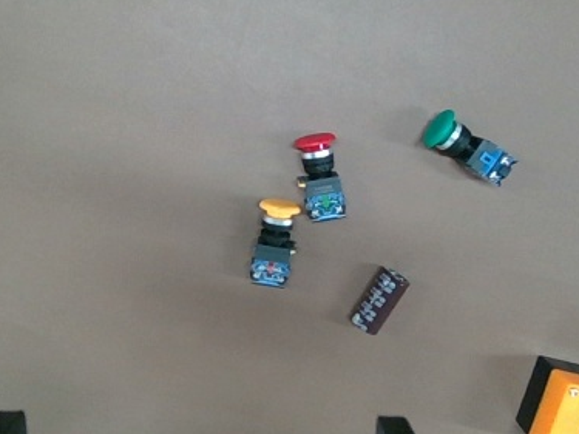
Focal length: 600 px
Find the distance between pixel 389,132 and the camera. 57.4 cm from the camera.
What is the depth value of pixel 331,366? Looks like 62.0 cm.
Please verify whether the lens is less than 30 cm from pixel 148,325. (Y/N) N
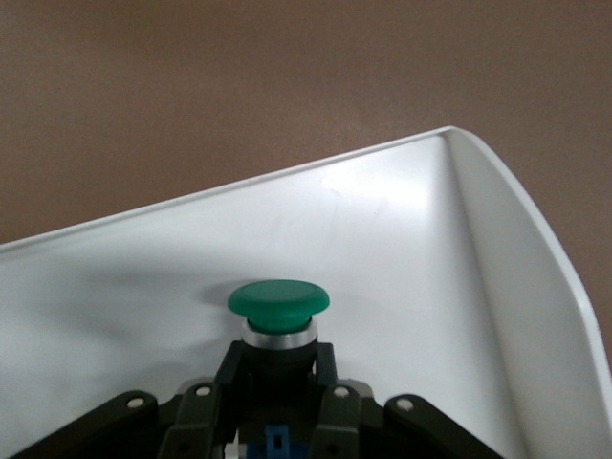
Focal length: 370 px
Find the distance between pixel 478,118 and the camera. 26.5 cm from the camera.
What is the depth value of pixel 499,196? Looks like 17.9 cm.
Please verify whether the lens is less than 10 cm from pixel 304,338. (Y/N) N
